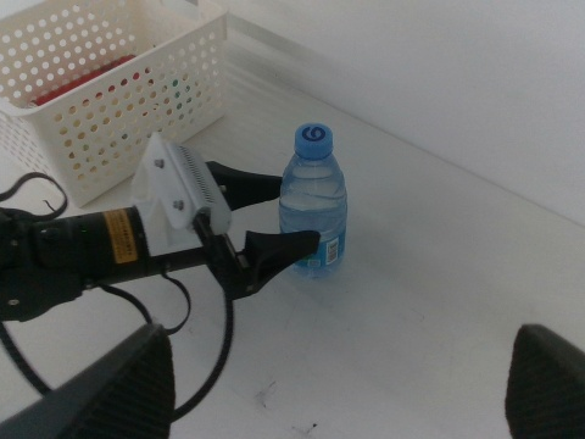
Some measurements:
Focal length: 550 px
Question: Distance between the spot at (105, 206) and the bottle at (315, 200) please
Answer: The distance is about 283 mm.

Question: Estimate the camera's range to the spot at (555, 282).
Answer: The depth is 569 mm.

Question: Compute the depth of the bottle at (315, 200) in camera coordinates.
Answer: Estimated at 473 mm.

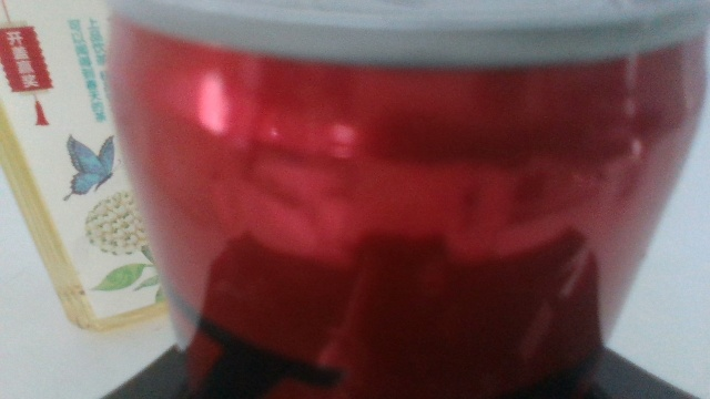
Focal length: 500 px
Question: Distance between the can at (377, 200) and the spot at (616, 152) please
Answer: The distance is about 197 mm.

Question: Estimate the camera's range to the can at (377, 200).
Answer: The depth is 286 mm.

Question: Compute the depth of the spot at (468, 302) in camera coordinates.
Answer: Estimated at 245 mm.

